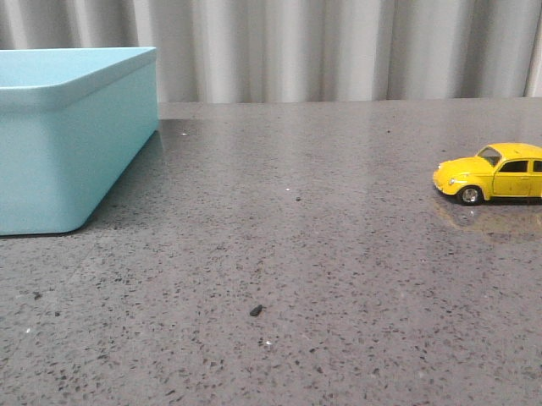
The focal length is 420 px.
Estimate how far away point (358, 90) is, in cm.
71.7
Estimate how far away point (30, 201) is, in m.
0.27
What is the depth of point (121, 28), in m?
0.77
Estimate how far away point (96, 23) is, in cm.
69.1
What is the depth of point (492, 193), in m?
0.32
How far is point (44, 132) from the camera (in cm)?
25.5
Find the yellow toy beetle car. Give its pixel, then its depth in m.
(497, 169), 0.315 m
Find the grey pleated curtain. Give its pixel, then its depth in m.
(208, 51), 0.710 m
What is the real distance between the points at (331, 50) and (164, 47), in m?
0.30
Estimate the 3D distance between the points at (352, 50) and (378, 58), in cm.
4.5
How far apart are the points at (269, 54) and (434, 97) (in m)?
0.30
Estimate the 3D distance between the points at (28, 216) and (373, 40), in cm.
59.5
